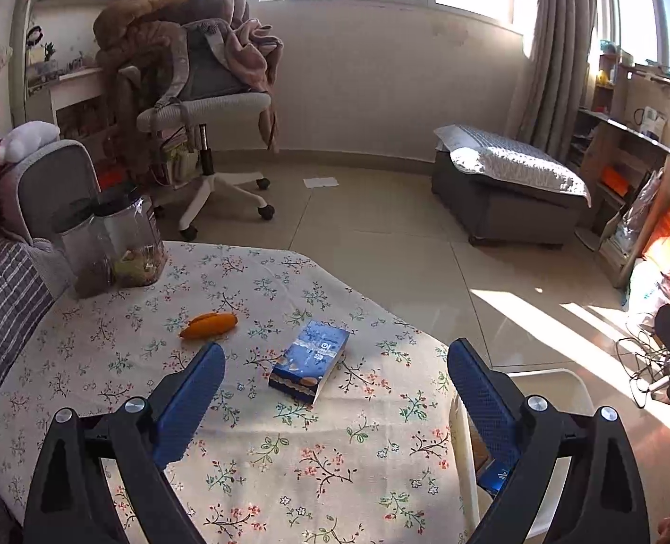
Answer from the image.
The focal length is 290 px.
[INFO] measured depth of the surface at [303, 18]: 116 cm
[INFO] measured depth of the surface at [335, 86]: 142 cm
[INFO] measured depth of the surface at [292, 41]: 126 cm
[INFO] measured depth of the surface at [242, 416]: 27 cm
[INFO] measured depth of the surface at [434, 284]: 87 cm
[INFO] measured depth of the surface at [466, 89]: 131 cm
